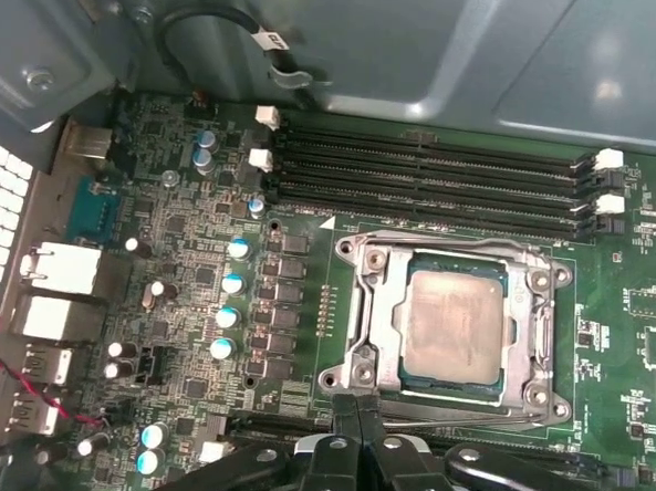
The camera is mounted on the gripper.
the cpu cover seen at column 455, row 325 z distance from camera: 17.6cm
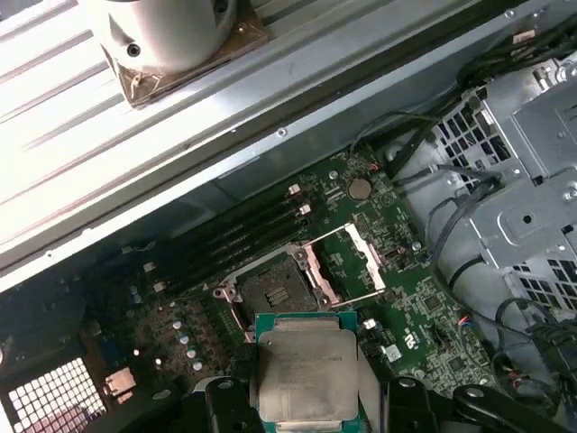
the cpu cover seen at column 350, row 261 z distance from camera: 33.0cm
